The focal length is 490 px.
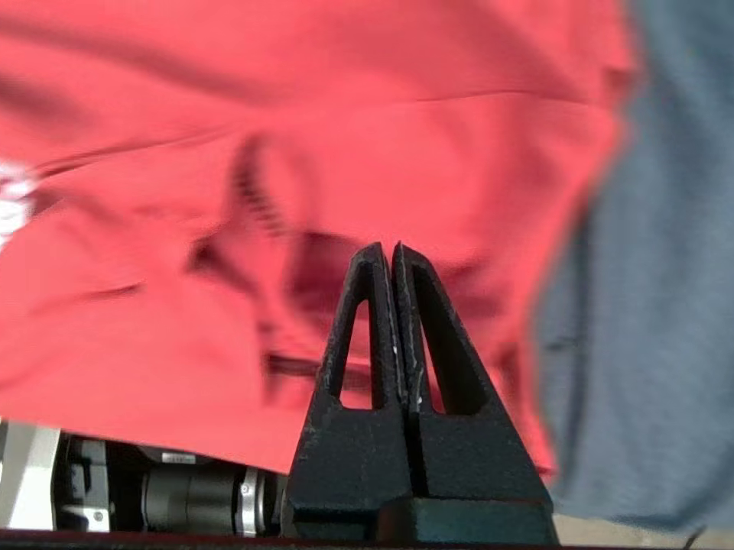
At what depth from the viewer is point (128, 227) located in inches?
6.55

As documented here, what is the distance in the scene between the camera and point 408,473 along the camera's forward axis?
0.250 ft

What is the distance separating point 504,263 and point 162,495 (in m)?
0.642

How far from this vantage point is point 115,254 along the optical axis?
16.5 centimetres

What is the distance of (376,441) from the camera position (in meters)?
0.080

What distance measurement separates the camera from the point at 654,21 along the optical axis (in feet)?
0.540

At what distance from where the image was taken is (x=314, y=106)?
159mm

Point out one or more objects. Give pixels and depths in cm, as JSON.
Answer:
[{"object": "shirt", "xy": [313, 114], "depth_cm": 16.0}, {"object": "sheet", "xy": [695, 306], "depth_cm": 18.4}]

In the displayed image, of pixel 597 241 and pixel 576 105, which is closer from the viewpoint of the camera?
pixel 576 105

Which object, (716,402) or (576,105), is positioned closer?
(576,105)

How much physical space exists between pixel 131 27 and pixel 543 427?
8.60 inches

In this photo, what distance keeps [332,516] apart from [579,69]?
13.4 centimetres

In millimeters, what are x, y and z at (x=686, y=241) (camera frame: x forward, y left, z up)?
(177, -112, 12)

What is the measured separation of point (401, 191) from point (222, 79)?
6.9 cm

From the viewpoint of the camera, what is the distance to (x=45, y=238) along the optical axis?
0.164 m

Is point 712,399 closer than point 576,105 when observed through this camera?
No

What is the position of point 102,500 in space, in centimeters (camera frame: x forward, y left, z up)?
(63.0, 35.1, -29.9)

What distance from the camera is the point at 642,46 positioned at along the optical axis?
0.167 m
